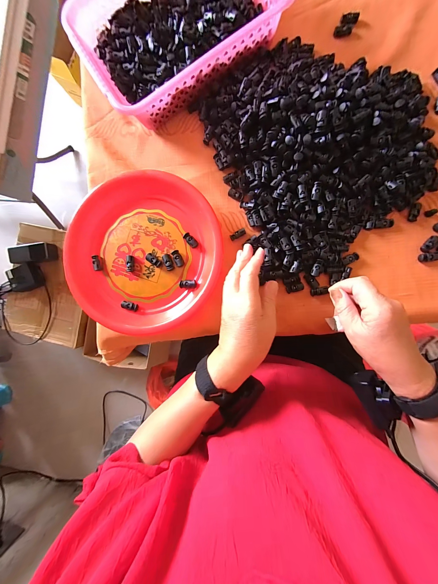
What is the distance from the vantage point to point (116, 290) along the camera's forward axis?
380 millimetres

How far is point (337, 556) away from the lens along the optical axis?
0.151 meters

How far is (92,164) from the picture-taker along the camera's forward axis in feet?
1.315

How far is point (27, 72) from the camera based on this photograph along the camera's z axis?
1.683 ft

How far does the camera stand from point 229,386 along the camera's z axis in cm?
27.7

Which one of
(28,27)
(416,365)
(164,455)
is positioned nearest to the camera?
(416,365)

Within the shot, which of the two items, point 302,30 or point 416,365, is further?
point 302,30

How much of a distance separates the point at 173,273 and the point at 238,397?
21.1cm

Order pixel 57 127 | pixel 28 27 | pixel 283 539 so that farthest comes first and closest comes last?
pixel 57 127 → pixel 28 27 → pixel 283 539

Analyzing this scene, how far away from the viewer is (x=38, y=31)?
20.45 inches

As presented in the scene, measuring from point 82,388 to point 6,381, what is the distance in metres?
0.341

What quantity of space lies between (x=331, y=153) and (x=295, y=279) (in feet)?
0.618

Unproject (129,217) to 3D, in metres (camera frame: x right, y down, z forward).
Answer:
(-0.155, -0.129, 0.382)

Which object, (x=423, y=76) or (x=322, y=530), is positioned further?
(x=423, y=76)

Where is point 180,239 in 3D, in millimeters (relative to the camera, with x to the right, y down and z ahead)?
(-65, -88, 368)

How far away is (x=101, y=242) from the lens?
38.9 cm

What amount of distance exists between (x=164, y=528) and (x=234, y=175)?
0.437 metres

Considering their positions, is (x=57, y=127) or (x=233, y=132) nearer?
(x=233, y=132)

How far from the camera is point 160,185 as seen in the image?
35.4cm

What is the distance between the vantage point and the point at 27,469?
92.7 cm

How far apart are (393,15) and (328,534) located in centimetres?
68.7

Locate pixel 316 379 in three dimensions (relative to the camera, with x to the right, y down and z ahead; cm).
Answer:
(15.9, 14.2, 35.8)

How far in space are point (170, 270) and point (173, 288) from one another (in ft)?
0.098
